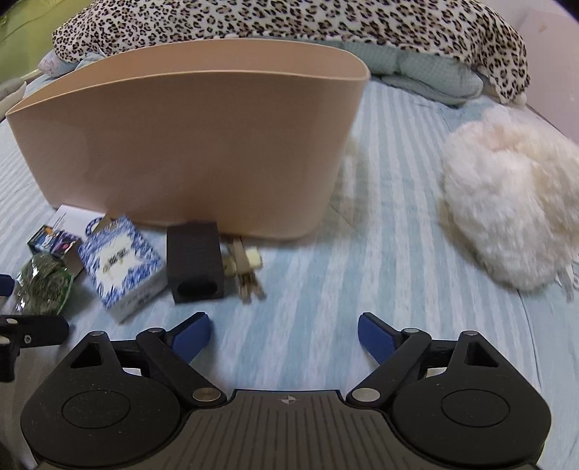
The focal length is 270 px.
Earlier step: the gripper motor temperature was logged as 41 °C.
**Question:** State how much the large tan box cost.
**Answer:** I can't tell the price of the tan box from the photo.

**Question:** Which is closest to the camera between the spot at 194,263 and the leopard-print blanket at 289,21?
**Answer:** The spot at 194,263 is closer.

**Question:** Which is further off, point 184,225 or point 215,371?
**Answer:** My answer is point 184,225.

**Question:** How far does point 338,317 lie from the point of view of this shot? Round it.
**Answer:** I'd estimate 16 cm.

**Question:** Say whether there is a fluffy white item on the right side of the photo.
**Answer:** Yes, there is a fluffy white item on the right.

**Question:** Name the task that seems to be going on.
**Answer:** Picking up small items beside a box.

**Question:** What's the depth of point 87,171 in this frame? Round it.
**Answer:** Approximately 14 cm.

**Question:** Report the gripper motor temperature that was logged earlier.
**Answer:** The logged gripper motor temperature was 41 °C.

